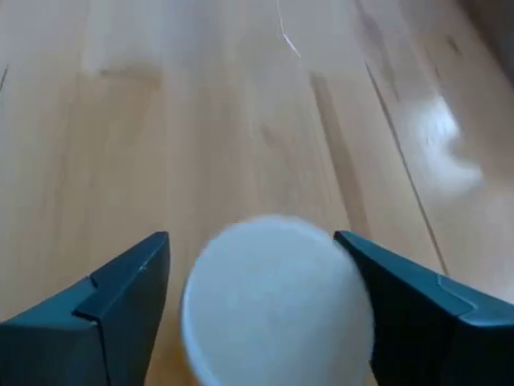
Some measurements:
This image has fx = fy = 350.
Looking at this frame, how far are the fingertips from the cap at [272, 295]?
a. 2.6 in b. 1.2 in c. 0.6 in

b

